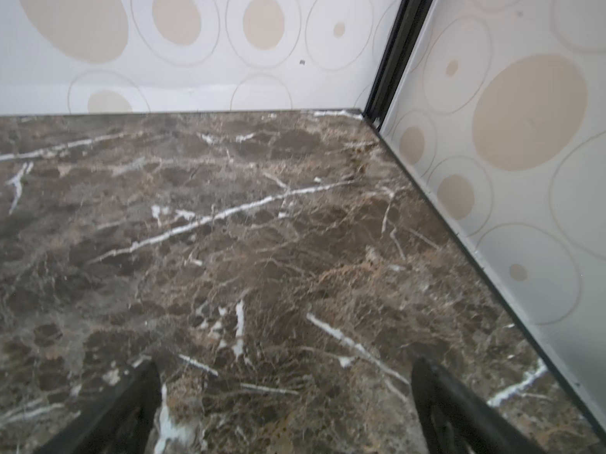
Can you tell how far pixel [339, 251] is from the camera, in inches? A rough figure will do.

10 inches

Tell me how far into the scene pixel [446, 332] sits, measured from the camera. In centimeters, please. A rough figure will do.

22 centimeters

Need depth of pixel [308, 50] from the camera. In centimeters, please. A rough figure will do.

39 centimeters

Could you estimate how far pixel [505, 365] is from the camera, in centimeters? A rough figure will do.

21 centimeters

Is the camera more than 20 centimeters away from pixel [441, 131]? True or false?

True

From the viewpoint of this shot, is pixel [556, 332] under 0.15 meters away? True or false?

False

